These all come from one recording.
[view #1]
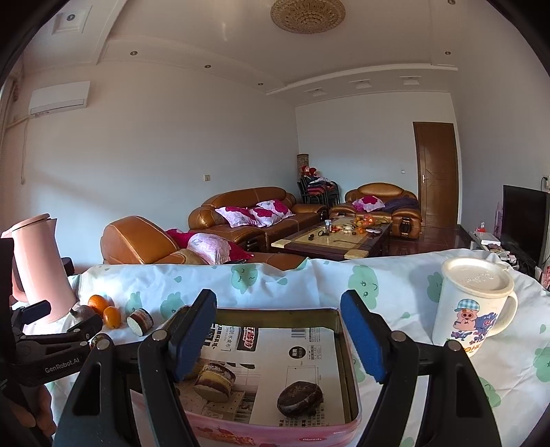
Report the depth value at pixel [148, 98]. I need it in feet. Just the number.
6.1

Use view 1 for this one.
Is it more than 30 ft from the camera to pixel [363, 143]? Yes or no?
no

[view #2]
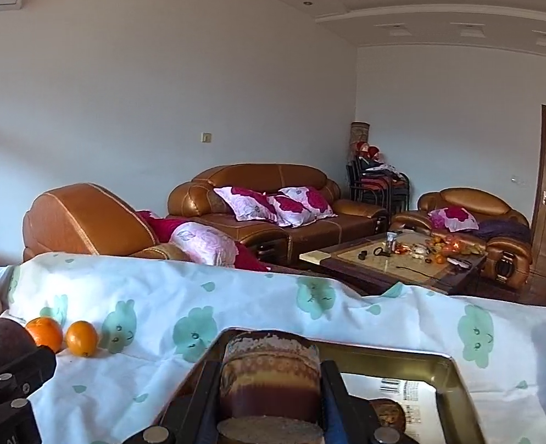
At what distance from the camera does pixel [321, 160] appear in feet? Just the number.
13.9

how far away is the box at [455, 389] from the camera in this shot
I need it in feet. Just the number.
0.7

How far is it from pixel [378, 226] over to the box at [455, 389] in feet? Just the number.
11.5

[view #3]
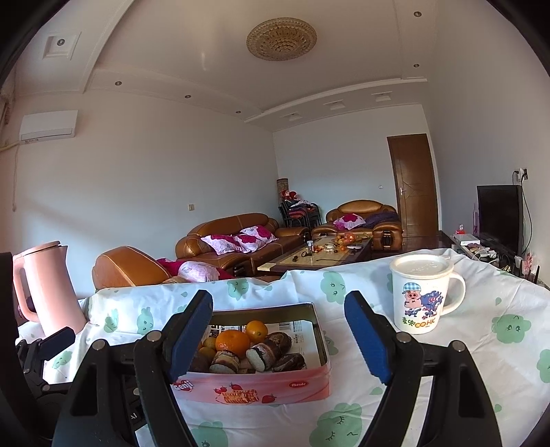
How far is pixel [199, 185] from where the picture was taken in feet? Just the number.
9.9

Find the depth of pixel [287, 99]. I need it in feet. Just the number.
10.8

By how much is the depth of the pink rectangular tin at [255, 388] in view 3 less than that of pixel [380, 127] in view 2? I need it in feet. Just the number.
14.2

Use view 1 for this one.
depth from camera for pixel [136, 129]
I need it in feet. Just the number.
6.1

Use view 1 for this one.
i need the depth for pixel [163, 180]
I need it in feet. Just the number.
7.5

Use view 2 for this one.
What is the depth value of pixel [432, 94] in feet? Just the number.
13.0

